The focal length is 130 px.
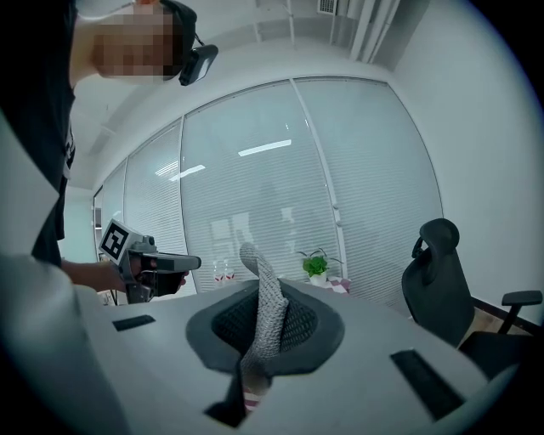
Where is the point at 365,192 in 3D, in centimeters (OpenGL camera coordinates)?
(63.8, 15.5, -74.6)

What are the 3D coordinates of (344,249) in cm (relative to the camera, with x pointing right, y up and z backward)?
(46.3, -21.4, -73.3)

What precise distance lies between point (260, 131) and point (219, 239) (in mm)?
849

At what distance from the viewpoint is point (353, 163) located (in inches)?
30.11

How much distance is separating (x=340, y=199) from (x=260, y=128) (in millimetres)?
768

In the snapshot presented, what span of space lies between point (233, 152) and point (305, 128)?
561 millimetres

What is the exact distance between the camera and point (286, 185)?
2.697 feet

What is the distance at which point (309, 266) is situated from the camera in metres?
0.69

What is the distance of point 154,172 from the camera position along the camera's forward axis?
98.2 cm

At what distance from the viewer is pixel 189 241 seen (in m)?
0.90

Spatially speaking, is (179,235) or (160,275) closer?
(160,275)

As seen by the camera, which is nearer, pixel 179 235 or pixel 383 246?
pixel 383 246

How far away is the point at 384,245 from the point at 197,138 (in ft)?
5.54

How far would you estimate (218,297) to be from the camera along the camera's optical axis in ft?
0.23

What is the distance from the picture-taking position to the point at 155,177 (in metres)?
0.97

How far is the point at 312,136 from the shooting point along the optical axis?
2.657 feet
